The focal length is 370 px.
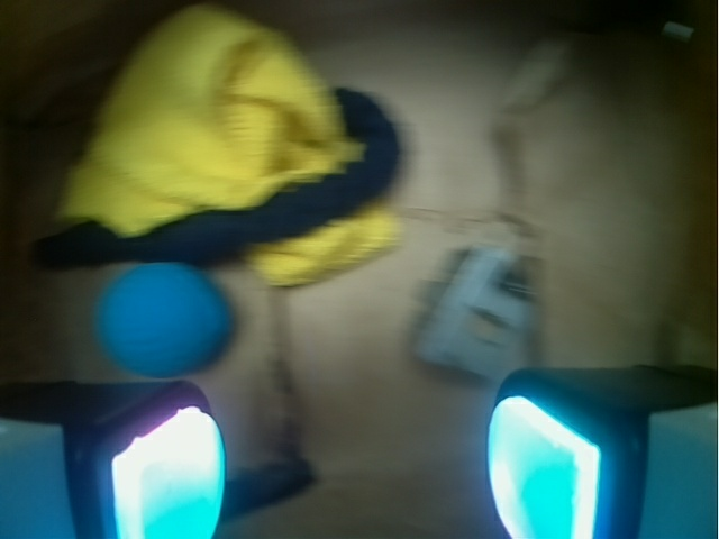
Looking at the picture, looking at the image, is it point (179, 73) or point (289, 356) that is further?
point (289, 356)

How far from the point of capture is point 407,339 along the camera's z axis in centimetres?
15.3

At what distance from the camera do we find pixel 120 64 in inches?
5.30

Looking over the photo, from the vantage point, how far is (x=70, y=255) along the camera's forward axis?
140mm

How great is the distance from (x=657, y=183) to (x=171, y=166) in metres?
0.197

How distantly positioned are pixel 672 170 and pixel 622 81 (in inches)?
1.75

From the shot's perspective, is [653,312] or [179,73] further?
[653,312]

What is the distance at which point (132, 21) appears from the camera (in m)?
0.118

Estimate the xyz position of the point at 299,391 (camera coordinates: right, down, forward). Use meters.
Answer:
(-0.017, 0.048, 0.152)

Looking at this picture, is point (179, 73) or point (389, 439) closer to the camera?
point (179, 73)

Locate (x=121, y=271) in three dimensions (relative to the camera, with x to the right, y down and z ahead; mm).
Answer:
(-89, -1, 147)

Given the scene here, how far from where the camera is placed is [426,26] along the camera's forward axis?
0.148 metres

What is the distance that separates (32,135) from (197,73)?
88mm

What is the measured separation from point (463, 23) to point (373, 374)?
15.1 centimetres

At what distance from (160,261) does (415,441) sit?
4.80 inches

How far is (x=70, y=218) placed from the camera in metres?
0.138

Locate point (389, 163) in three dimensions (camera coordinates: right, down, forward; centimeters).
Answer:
(1.7, -4.0, 13.4)

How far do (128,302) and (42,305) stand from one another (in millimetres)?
58

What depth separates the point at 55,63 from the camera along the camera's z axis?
0.122 metres

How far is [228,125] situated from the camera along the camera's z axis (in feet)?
0.395

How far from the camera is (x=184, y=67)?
113mm
